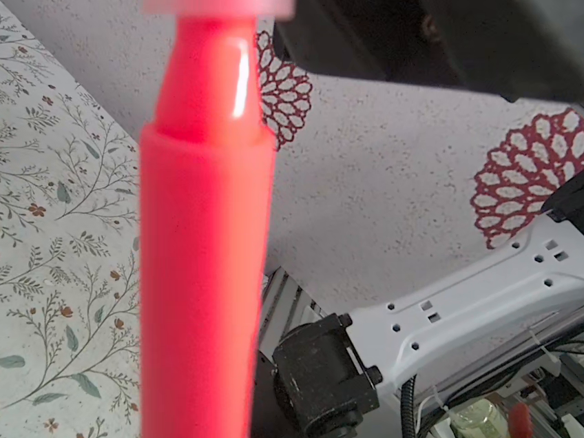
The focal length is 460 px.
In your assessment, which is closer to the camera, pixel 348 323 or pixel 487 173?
pixel 348 323

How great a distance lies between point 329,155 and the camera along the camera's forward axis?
27.41 inches

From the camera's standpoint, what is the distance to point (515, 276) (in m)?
0.413

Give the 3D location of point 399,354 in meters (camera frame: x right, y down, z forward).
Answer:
(0.081, 0.102, 0.405)

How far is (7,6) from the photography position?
2.340 feet

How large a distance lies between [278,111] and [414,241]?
26.2cm

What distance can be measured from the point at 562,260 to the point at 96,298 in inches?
15.72

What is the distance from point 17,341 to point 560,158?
0.642 m

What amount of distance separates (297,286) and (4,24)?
0.588 meters

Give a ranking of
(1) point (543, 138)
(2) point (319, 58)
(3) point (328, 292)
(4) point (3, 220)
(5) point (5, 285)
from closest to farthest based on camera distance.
(2) point (319, 58) < (5) point (5, 285) < (4) point (3, 220) < (1) point (543, 138) < (3) point (328, 292)

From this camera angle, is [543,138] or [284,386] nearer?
[284,386]

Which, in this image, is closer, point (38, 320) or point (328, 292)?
point (38, 320)

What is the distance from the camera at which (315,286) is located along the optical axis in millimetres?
766

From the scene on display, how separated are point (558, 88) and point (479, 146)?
2.015 ft

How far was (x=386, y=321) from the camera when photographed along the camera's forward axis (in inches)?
16.44

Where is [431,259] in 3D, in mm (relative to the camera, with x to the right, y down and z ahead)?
(187, 53, 719)

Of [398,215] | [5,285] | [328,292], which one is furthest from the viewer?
[328,292]

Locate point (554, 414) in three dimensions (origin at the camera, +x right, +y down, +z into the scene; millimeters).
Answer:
(581, 421, 1242)

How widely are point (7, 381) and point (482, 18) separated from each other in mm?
374

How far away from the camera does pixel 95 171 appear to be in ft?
1.827

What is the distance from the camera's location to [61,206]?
47.3 centimetres

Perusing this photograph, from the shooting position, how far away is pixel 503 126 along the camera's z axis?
64.7cm

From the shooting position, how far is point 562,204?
0.430 m
